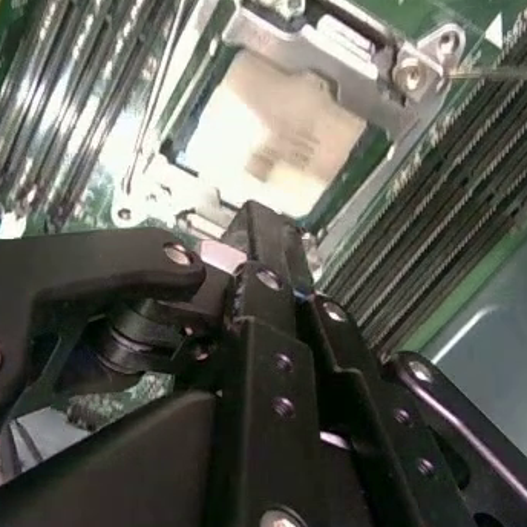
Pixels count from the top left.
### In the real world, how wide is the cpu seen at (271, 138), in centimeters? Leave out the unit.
4.5

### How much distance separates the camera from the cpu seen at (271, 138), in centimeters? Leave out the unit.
18.0

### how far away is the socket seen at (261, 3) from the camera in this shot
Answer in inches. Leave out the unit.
6.5

